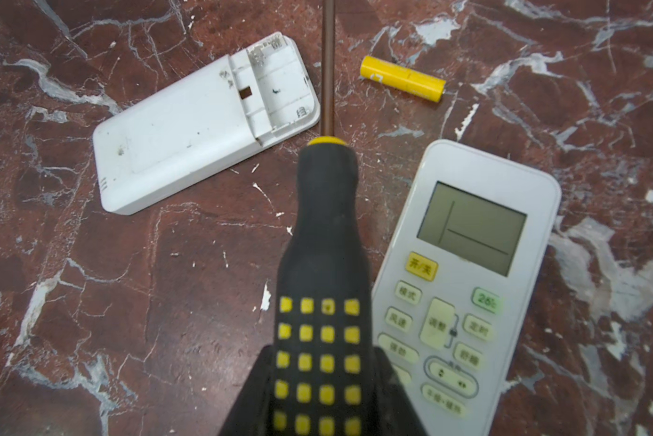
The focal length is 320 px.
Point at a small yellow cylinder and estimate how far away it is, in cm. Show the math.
Position in the image: (378, 69)
Edges: (361, 65), (442, 92)
Apparent size = √((442 - 361)² + (92 - 65)²) = 85 px
Actual size ≈ 4.3 cm
Distance = focal length × actual size / apparent size = 320 × 4.3 / 85 = 16.2 cm
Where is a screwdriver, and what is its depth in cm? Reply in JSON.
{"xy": [321, 411], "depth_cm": 6.2}
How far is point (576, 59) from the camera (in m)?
0.153
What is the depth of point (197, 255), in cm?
17.0
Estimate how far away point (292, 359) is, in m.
0.066
